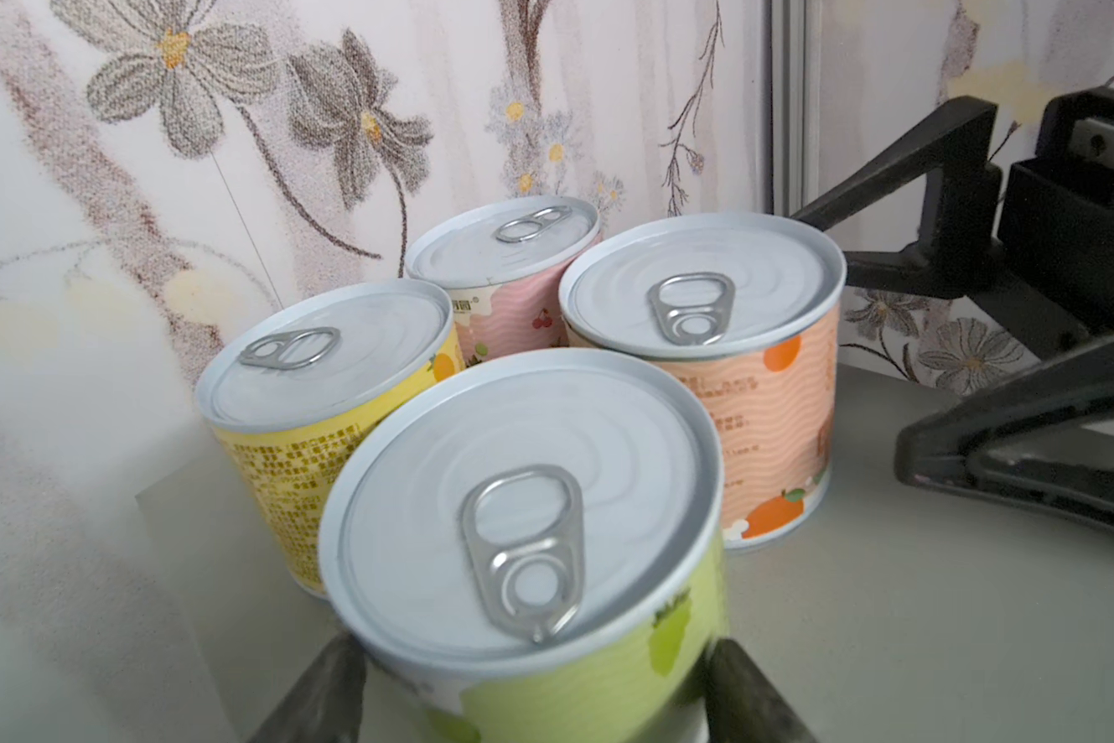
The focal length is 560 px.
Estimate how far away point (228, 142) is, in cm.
31.5
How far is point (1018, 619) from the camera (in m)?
0.124
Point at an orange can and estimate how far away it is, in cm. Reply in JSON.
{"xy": [707, 293], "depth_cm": 14.7}
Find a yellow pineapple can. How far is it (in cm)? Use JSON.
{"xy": [327, 367], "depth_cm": 15.9}
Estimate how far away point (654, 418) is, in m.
0.103
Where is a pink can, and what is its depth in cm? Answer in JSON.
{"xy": [500, 251], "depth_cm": 20.2}
